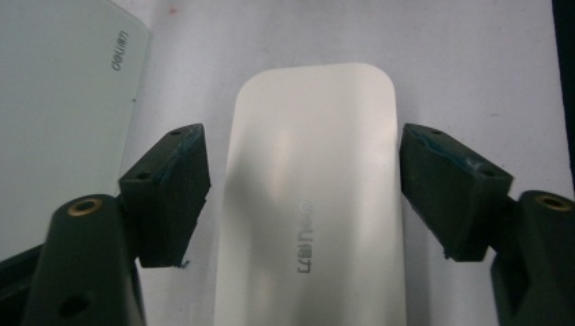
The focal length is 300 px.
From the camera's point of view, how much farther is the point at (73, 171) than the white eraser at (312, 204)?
3 centimeters
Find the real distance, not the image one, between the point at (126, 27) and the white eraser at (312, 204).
14 centimeters
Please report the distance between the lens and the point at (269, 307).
10 centimeters
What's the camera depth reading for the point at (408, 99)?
13 centimeters
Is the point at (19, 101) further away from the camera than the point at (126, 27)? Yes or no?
No
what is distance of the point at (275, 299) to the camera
10 centimeters
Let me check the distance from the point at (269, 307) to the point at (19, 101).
13 centimeters
